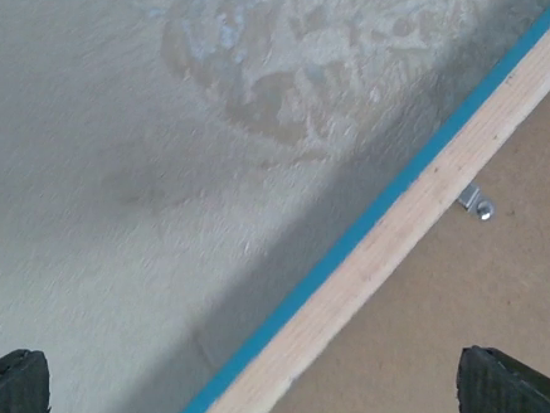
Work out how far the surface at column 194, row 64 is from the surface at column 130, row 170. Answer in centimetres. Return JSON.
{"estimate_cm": 4}
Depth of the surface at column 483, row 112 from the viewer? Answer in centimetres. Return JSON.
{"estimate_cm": 16}
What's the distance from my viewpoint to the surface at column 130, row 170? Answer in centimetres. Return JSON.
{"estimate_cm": 16}
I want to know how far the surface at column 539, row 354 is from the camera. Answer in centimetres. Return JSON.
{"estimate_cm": 17}
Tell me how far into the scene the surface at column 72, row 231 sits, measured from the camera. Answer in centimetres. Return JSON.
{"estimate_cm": 16}
